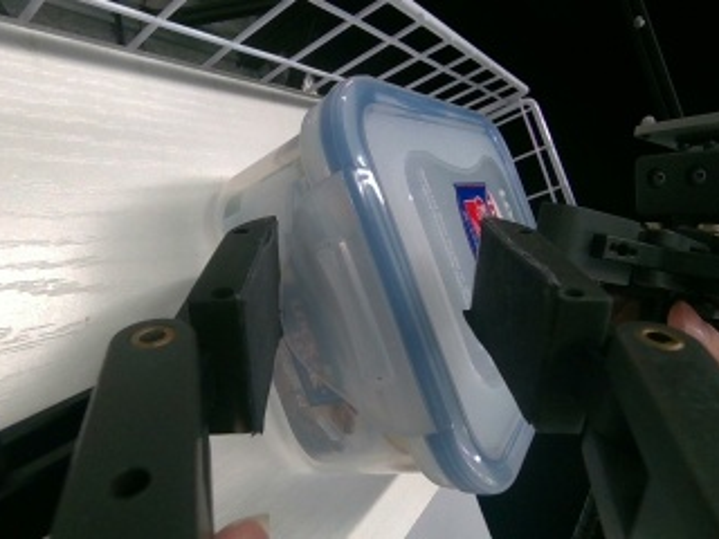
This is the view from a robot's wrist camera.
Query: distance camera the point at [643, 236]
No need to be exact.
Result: The depth is 0.17 metres.
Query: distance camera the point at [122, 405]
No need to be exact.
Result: The depth is 0.06 metres.
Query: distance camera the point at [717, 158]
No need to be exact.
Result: The depth is 0.22 metres.
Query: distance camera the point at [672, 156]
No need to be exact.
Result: The depth is 0.24 metres.
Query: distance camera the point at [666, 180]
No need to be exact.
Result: The depth is 0.24 metres.
